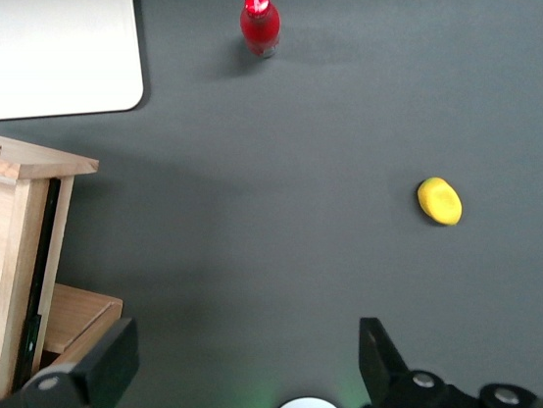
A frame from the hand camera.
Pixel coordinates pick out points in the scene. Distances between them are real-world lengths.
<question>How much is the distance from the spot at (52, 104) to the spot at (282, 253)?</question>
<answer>My estimate is 45.6 centimetres.</answer>
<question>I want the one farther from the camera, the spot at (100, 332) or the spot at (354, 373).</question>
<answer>The spot at (354, 373) is more distant.</answer>
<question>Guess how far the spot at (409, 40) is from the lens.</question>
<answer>The spot at (409, 40) sits about 59.7 centimetres away.</answer>
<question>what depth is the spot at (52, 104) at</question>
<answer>Roughly 60.7 centimetres from the viewpoint.</answer>
